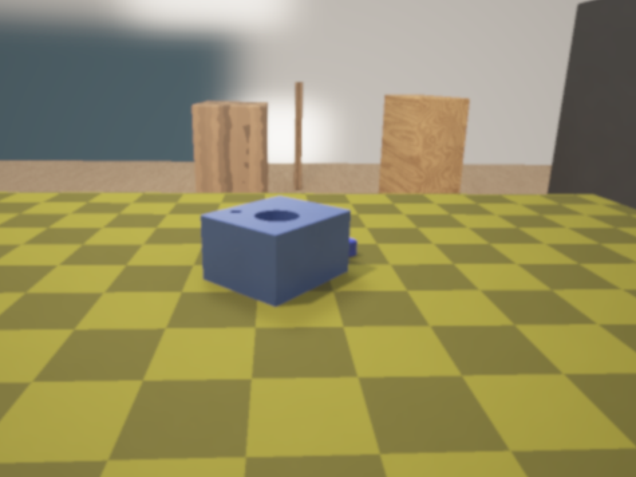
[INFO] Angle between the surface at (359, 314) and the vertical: 90 deg
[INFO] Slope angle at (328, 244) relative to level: 90 deg
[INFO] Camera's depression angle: 18 deg
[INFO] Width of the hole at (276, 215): 3 cm
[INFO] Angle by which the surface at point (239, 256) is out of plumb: 0 deg
